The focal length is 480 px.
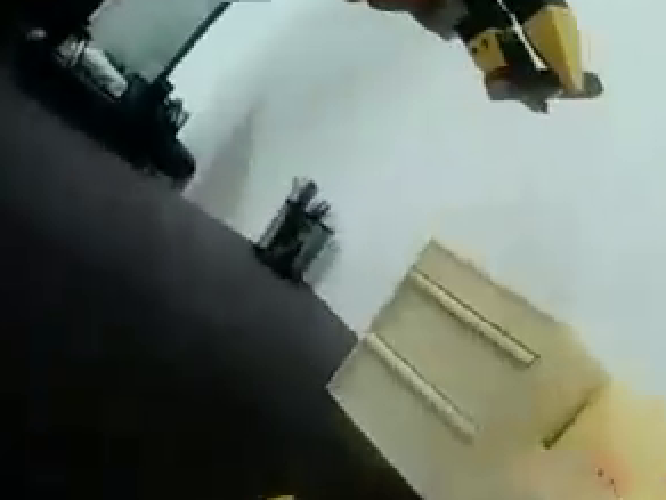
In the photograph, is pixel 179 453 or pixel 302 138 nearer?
pixel 179 453

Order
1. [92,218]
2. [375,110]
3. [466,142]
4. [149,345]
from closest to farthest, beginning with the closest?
[149,345]
[92,218]
[466,142]
[375,110]

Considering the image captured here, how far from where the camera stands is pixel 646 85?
526mm

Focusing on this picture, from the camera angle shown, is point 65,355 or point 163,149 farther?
point 163,149

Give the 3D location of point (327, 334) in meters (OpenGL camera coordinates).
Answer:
(-0.008, -0.101, -0.581)

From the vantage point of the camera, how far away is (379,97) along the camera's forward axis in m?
0.927

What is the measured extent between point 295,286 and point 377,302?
0.132m

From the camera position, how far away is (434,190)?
2.318 feet

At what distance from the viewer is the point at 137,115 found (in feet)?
4.224

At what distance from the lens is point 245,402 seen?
270 mm

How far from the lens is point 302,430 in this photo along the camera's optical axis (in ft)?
0.938

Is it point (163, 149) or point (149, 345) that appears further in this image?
point (163, 149)

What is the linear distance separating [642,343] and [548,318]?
0.217 meters

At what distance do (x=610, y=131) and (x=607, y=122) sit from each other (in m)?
0.017

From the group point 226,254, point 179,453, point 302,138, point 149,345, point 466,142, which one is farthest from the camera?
point 302,138

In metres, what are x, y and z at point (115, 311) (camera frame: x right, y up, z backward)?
(-0.130, -0.032, -0.262)

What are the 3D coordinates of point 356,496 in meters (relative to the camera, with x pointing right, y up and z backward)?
(0.007, -0.133, -0.240)

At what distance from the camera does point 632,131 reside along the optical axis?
51.3cm

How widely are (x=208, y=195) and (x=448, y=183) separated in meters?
0.766

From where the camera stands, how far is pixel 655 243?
0.436 meters

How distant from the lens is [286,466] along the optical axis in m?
0.231

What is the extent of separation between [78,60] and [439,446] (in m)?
1.350

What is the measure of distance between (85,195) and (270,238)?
382 millimetres
